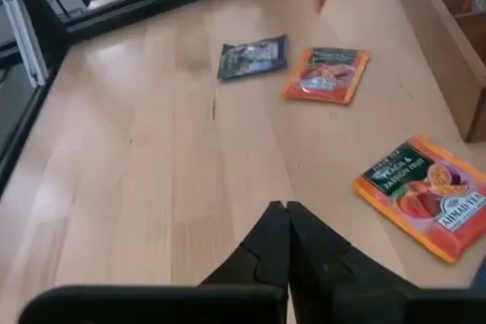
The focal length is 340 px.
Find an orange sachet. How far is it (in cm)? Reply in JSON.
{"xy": [443, 201], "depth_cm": 20.3}
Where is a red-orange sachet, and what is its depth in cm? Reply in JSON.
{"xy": [325, 77], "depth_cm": 31.1}
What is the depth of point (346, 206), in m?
0.223
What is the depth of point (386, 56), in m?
0.313
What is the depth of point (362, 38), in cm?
34.2
